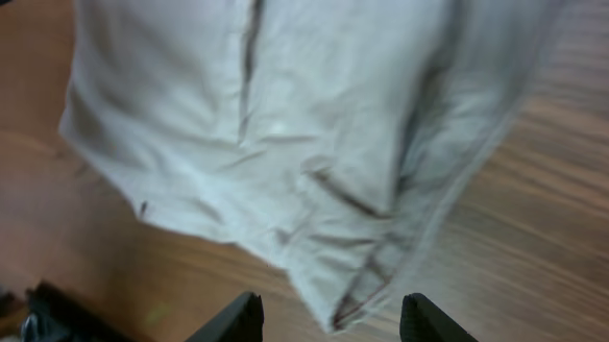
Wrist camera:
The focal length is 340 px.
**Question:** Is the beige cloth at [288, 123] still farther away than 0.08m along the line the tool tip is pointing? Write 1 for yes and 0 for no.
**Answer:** 1

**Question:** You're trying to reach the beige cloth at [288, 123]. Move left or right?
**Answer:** Left.

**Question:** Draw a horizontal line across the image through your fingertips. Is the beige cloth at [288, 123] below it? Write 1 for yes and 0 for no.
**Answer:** 0.

